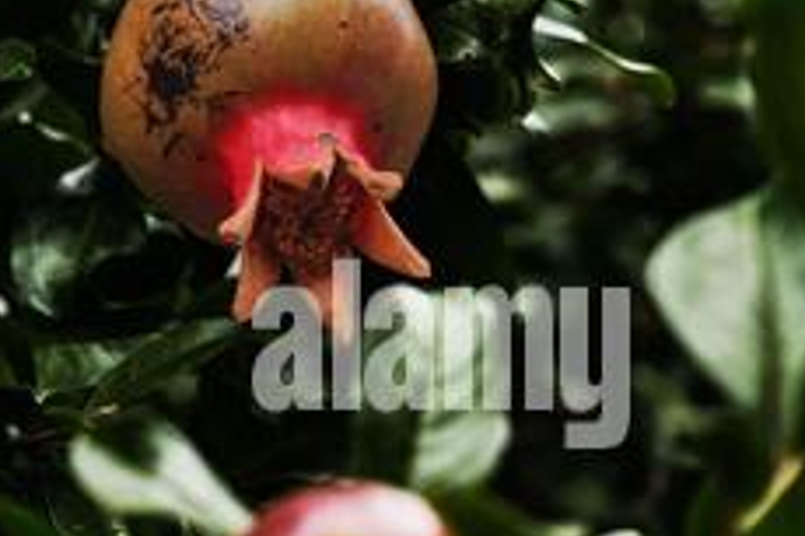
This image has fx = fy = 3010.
how far is it the pomegranate calyx at (316,225) to the ripening pomegranate at (274,99)
Give it in cm.
3.2 centimetres

6.4 centimetres wide hole, the pomegranate calyx at (316,225) pass or not
Reply YES or NO.
YES

Estimate the distance from the camera to the pomegranate calyx at (316,225). Give it in cm.
60.3 centimetres

